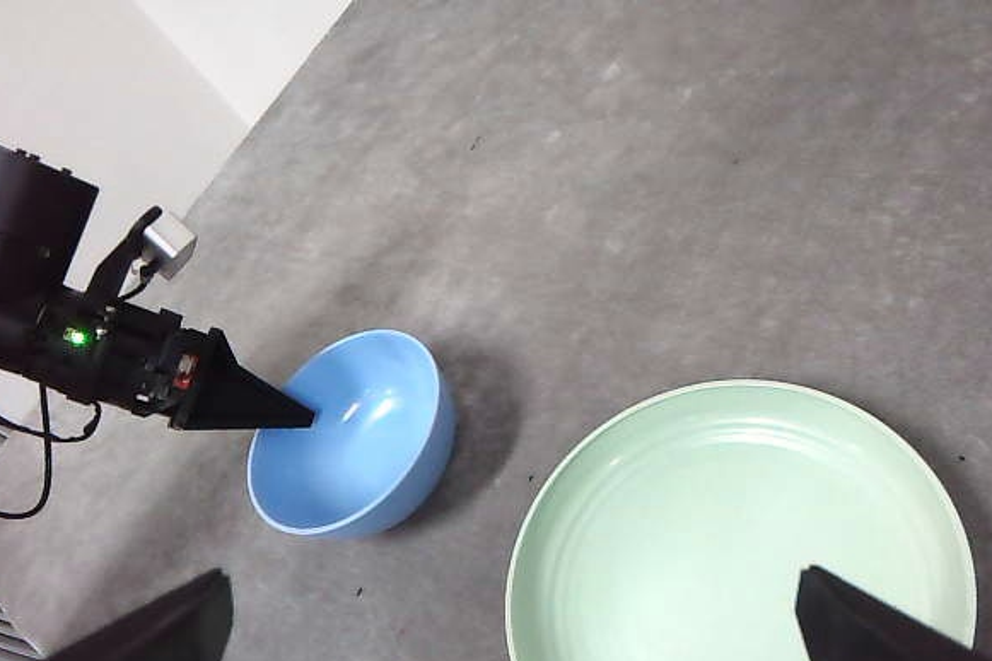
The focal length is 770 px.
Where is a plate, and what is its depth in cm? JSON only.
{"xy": [741, 598], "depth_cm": 34.6}
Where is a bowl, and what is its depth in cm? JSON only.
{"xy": [357, 438], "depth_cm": 50.0}
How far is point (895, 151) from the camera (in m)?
0.435
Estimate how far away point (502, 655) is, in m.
0.389
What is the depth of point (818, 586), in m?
0.114
